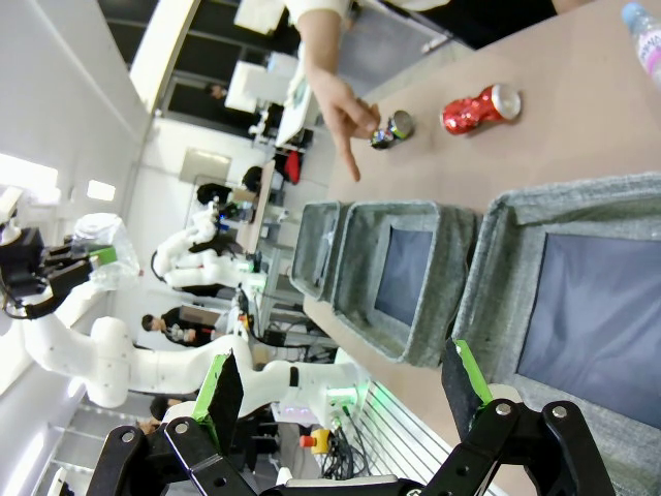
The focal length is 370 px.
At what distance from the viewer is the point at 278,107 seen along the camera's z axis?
220.11 inches

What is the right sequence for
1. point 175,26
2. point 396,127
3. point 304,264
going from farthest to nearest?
point 175,26
point 304,264
point 396,127

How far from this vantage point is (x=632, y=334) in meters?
0.248

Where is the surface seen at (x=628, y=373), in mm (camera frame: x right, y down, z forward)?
(258, 100, 242)

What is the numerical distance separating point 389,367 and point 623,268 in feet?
1.421

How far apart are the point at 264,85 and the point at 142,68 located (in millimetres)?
1911

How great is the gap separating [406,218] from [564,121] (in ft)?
1.097

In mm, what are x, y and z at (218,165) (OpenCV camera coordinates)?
(-1801, -1497, 5883)

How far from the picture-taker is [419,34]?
2.671 meters

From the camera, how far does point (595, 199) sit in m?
0.258

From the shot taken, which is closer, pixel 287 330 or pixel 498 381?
pixel 498 381

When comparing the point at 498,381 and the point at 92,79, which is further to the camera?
the point at 92,79

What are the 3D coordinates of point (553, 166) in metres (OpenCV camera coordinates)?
(0.259, -0.105, 0.377)

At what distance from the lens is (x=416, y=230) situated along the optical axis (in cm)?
62.7

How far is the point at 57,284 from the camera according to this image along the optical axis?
1.257 feet

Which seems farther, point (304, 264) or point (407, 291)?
point (304, 264)

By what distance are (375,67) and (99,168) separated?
10.109 ft

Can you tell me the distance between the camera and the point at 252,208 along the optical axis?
2.702 metres

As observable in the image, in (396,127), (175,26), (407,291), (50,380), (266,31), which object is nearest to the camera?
(407,291)

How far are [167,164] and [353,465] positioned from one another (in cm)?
571.1

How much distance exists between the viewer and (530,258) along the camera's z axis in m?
0.381

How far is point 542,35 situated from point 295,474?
13.162 ft

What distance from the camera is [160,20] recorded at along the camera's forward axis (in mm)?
4605
